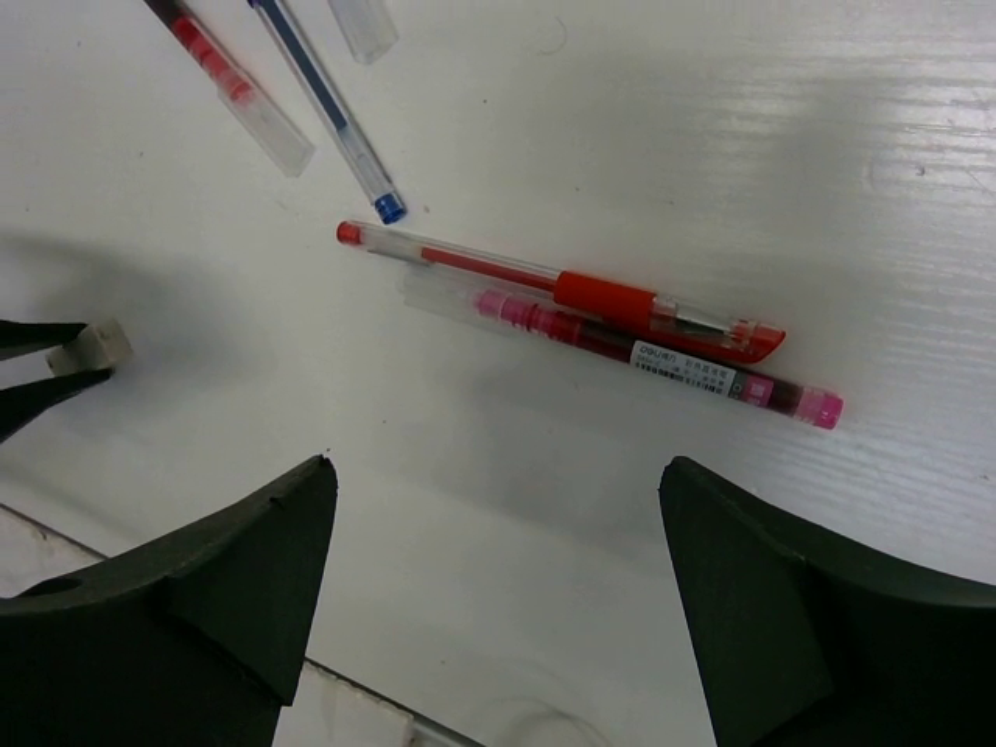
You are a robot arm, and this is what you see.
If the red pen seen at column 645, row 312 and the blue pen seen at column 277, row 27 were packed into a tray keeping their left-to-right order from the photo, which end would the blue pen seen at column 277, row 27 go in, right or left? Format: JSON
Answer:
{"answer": "left"}
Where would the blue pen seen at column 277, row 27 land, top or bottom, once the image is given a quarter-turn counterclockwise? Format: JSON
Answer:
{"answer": "bottom"}
